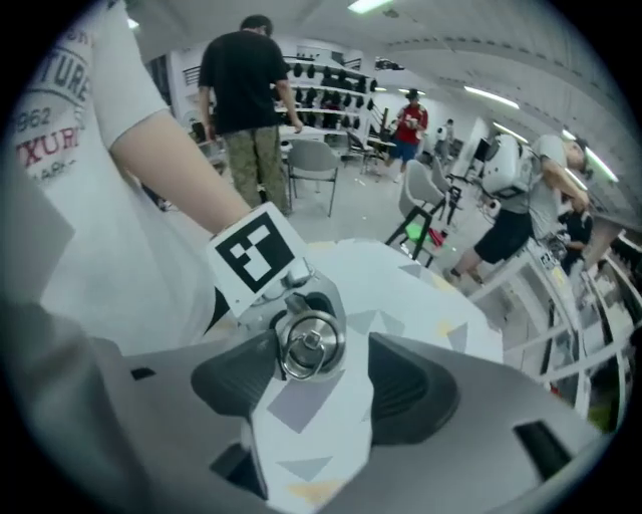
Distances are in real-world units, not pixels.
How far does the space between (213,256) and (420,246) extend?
951 mm

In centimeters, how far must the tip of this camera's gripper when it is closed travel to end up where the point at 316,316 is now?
1.0

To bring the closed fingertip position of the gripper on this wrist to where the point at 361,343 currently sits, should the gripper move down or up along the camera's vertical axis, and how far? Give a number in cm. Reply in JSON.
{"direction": "down", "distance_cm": 9.1}

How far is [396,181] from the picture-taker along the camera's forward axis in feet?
8.020

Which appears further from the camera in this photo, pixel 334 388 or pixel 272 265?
pixel 334 388

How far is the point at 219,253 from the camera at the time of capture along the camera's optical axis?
9.6 cm

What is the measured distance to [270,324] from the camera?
0.496 ft

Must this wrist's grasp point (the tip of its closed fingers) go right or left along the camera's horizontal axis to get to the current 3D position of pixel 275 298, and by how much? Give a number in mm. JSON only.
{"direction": "left", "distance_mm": 43}

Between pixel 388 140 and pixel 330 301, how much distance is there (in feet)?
8.992

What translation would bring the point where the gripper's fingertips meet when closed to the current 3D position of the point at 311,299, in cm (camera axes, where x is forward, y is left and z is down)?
(8.6, 1.0, 0.3)

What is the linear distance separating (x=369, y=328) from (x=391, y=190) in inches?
100.79

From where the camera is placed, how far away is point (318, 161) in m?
1.039

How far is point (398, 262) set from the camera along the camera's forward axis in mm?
340

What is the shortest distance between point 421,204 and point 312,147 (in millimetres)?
1938

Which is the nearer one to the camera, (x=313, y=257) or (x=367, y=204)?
(x=313, y=257)

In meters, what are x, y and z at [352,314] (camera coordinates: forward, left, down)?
(0.257, -0.050, 0.104)

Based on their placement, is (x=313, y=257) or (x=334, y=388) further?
(x=313, y=257)

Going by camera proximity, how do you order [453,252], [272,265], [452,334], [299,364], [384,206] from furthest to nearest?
[384,206] → [453,252] → [452,334] → [272,265] → [299,364]

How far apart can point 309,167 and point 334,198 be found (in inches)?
32.95

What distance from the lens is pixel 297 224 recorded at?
4.913 ft

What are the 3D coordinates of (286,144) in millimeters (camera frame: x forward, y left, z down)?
(2186, 656, -1937)

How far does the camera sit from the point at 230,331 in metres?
0.215

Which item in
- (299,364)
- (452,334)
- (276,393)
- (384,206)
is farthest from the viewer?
(384,206)

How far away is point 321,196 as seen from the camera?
186.6cm

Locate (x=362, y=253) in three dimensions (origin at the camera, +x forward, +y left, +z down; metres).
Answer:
(0.353, -0.091, -0.008)

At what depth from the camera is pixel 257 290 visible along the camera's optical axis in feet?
0.392

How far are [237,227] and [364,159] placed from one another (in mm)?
3247
